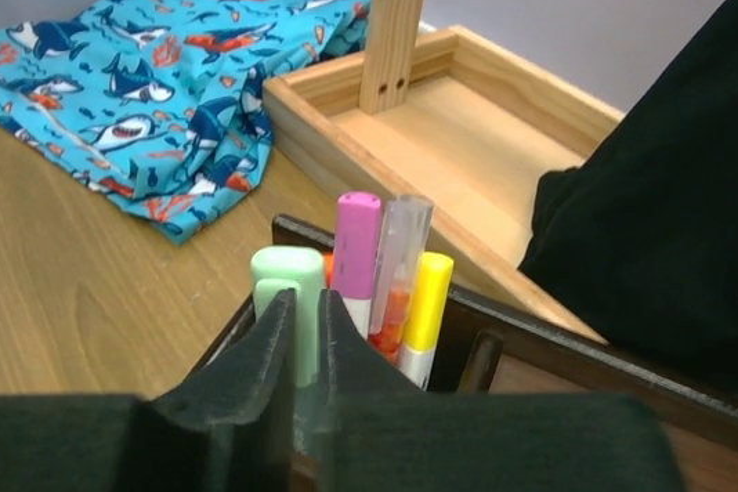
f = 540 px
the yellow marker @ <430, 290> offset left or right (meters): right by 0.037
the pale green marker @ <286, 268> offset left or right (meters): left by 0.006
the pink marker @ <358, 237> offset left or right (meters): right by 0.014
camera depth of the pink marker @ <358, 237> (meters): 0.153
